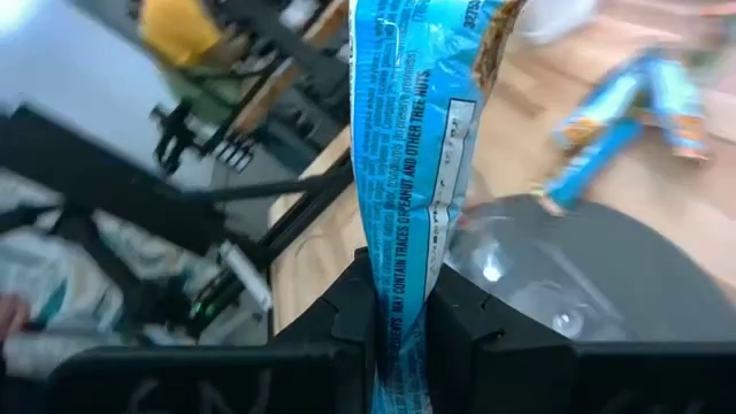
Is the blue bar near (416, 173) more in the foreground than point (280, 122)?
yep
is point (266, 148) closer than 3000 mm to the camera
yep
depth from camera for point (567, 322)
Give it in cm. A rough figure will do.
around 33 cm
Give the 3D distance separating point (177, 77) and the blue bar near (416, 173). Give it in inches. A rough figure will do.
around 75 in
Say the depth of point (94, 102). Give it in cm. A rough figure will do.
around 303 cm
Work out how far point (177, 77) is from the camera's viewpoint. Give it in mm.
around 1685 mm
